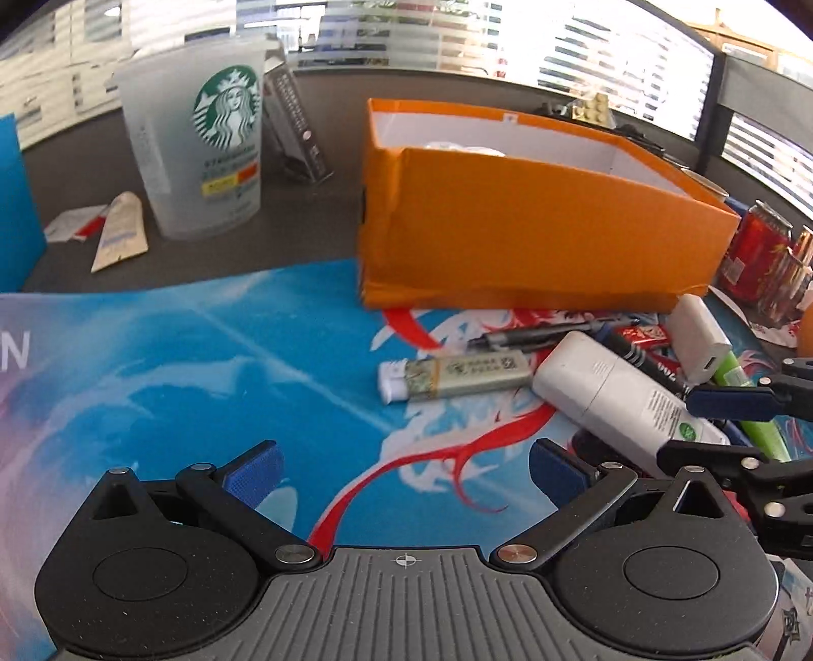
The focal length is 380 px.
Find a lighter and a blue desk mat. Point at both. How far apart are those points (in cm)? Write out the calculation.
Lighter: at (458, 380), depth ≈ 19.1 cm
Blue desk mat: at (178, 356), depth ≈ 19.7 cm
Offset in the image plane ≈ 16.3 cm
Depth offset = 19.7 - 19.1 = 0.6 cm
Distance = sqrt(offset in the image plane^2 + depth offset^2) = sqrt(16.3^2 + 0.6^2) = 16.3 cm
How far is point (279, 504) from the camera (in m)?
0.146
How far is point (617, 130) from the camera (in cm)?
44.6
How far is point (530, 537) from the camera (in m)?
0.063
